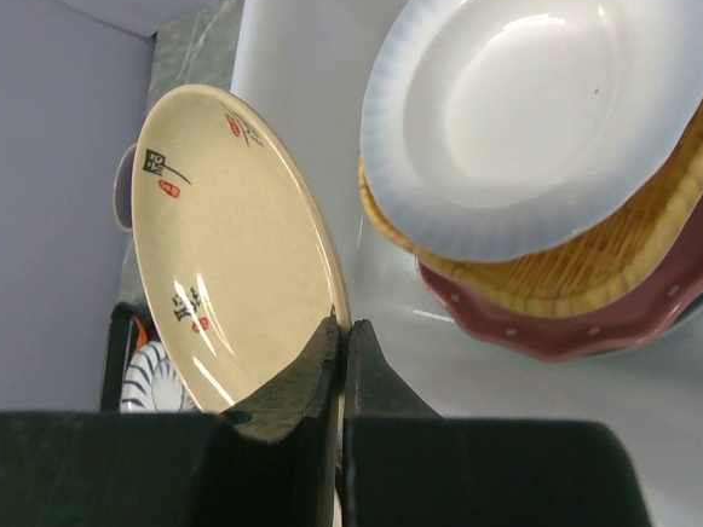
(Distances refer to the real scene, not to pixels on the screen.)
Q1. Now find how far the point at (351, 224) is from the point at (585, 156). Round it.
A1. Roughly 9 inches.

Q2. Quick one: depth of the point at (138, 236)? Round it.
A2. The depth is 9 inches.

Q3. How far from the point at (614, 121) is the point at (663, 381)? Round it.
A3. I'd say 6 inches.

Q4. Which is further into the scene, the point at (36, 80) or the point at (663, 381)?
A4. The point at (36, 80) sits farther back.

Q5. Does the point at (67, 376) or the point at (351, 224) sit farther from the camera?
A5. The point at (67, 376), it's more distant.

